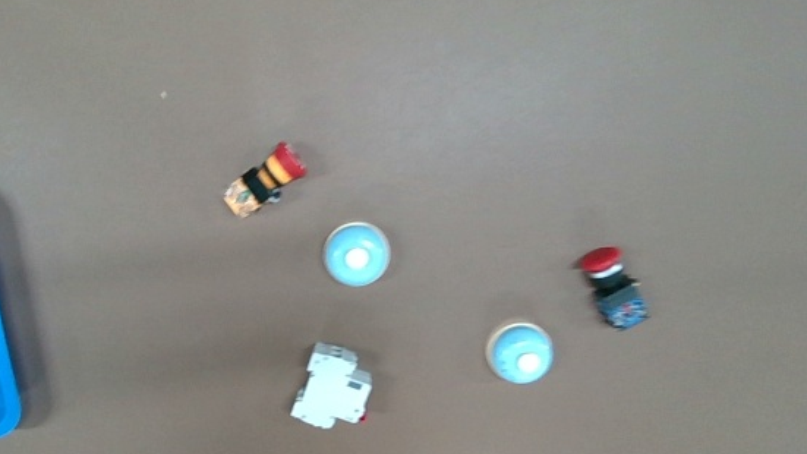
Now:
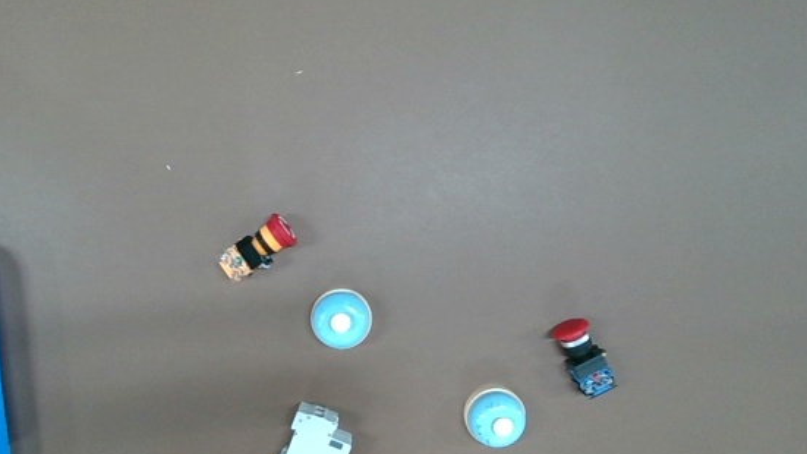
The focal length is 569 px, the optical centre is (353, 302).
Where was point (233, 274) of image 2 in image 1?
[239, 210]
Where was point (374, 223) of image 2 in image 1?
[389, 149]
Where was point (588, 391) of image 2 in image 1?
[617, 323]
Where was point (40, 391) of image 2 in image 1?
[45, 339]
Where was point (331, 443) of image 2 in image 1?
[350, 383]
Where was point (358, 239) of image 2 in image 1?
[372, 167]
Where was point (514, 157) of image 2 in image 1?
[542, 71]
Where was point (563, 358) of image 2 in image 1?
[591, 289]
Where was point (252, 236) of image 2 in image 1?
[258, 168]
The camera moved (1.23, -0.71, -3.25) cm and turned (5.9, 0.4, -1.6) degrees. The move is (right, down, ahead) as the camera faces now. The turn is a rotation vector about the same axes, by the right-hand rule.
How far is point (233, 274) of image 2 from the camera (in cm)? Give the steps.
In image 1: (239, 210)
Lens distortion: small
Corrected for the turn = (239, 210) rotated by (-5.9, -0.4, 1.6) degrees = (238, 266)
Disparity in y = 266 - 274 = -8 px, too small to triangulate
Depth by eye ≈ 57.4 cm
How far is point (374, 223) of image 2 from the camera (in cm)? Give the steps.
In image 1: (389, 149)
Lens distortion: small
Corrected for the turn = (389, 149) rotated by (-5.9, -0.4, 1.6) degrees = (388, 211)
Disparity in x = 388 - 374 = 14 px
Pixels from centre = 388 - 353 = 35 px
Depth = (focal length * move right - pixels from centre * move ahead) / disparity = (569 * 1.23 - 35 * (-3.25)) / 14 = (699.87 - (-113.75)) / 14 = 813.62 / 14 = 58.1 cm
